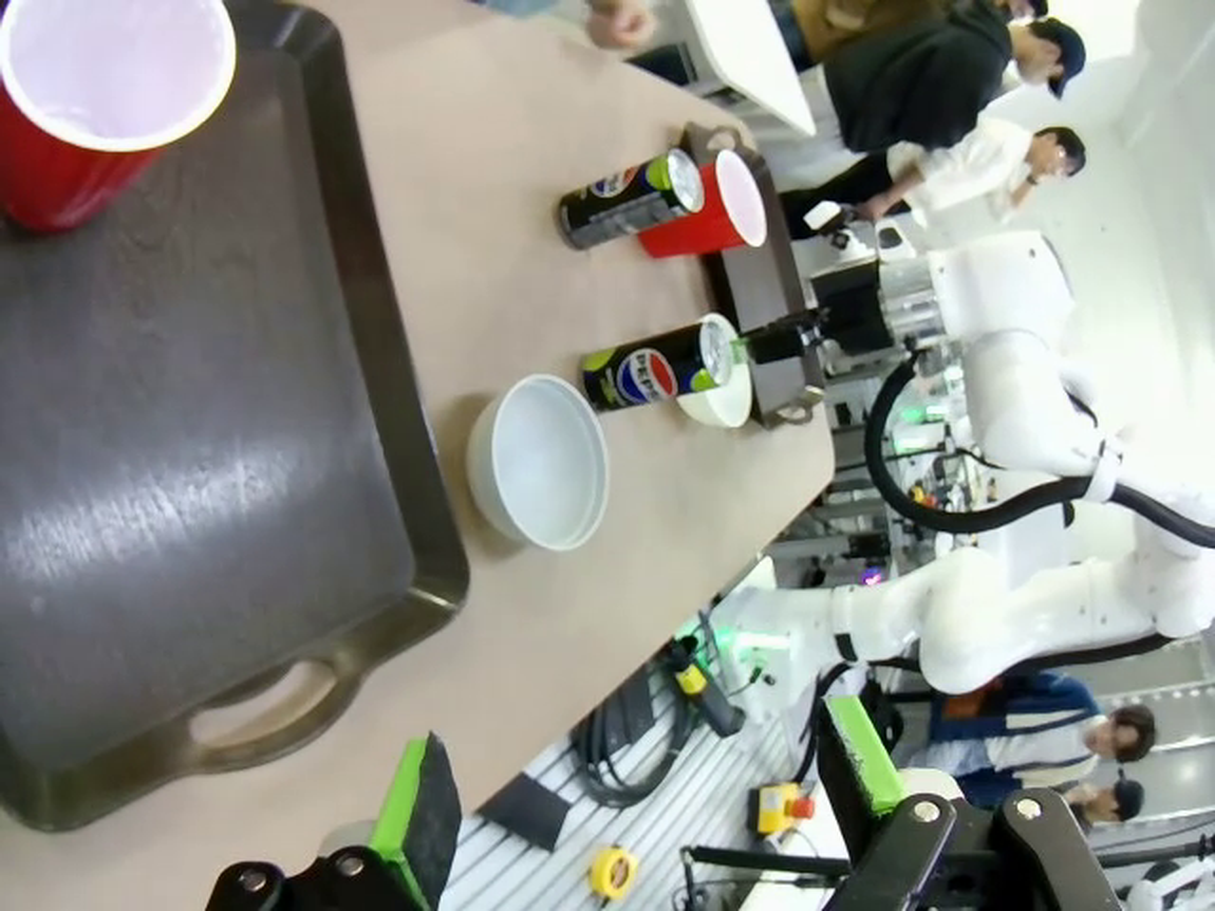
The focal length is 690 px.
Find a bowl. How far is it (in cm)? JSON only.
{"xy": [538, 450], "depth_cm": 48.6}
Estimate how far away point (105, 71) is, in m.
0.216
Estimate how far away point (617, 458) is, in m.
0.575
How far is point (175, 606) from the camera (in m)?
0.284
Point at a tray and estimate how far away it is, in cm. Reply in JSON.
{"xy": [221, 465], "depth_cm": 31.4}
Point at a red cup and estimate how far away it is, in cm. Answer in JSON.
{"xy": [731, 219], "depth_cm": 57.0}
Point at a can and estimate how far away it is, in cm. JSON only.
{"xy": [659, 190], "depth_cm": 47.2}
